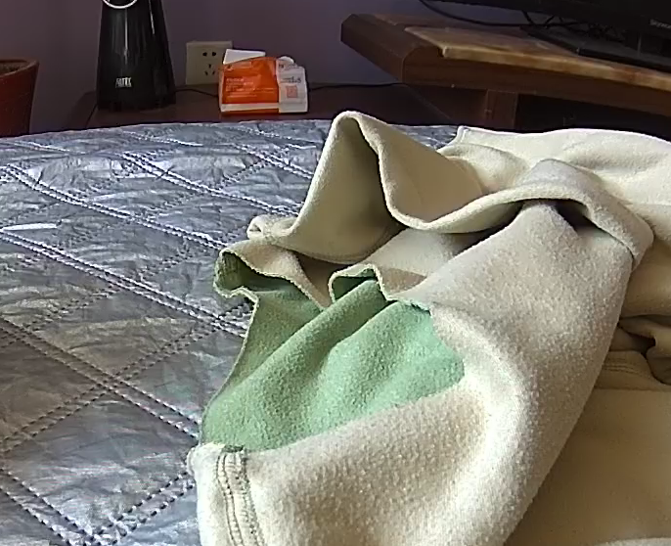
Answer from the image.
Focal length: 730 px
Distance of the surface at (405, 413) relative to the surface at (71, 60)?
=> 128.7 centimetres.
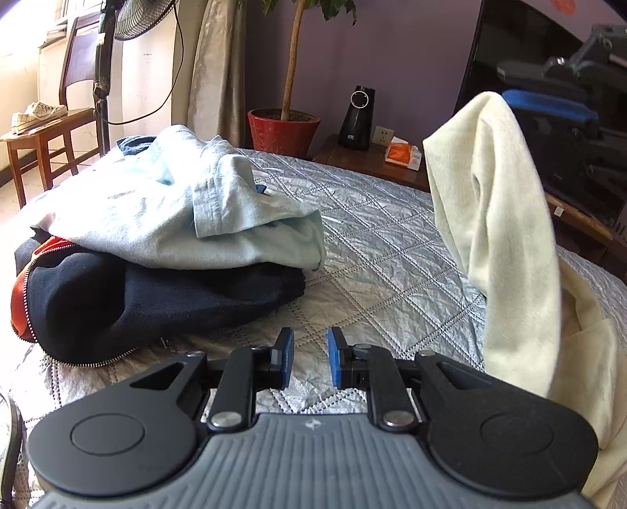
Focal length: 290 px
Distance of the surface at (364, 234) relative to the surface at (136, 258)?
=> 24.8 centimetres.
